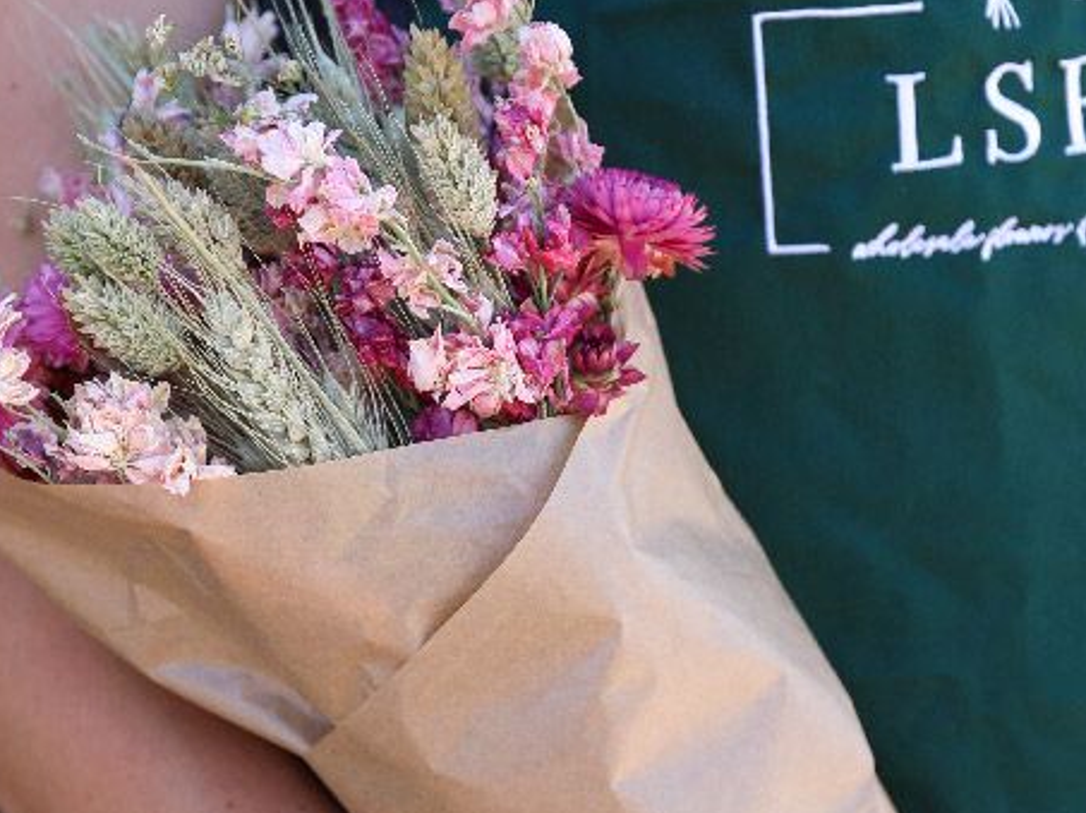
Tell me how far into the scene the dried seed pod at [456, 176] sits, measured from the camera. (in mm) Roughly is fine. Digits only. 886
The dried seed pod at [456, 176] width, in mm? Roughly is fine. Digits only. 18
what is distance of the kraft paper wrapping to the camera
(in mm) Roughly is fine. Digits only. 927
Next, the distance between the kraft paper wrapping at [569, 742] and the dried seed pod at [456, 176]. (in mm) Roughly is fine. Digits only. 167
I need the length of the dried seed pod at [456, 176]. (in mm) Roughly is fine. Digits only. 35
